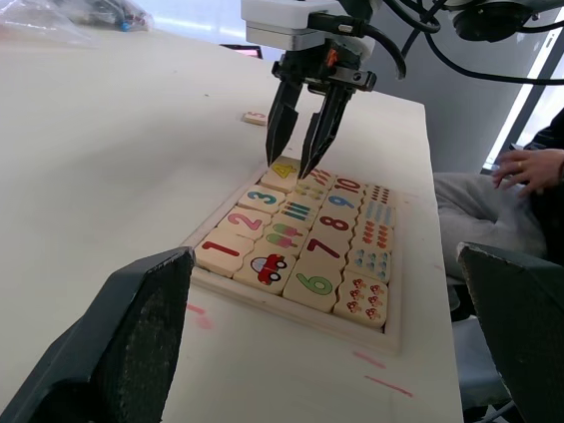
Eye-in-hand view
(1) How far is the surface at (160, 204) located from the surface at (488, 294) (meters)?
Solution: approximately 0.215m
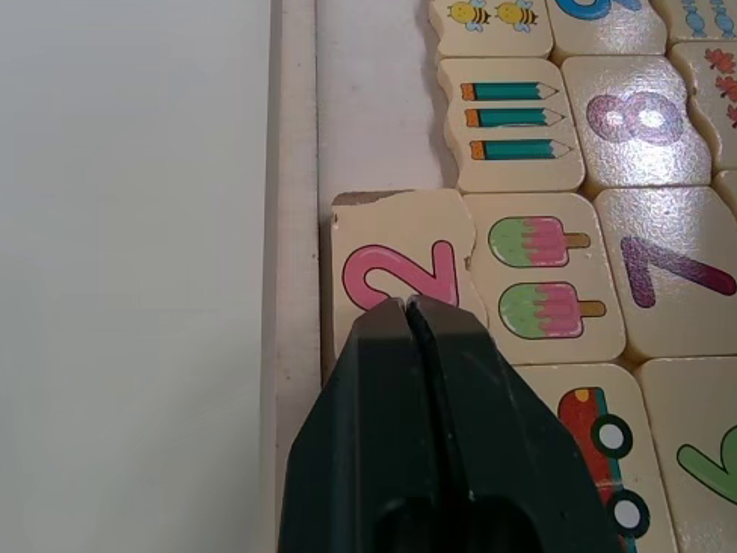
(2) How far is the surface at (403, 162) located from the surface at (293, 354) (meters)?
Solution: approximately 0.047m
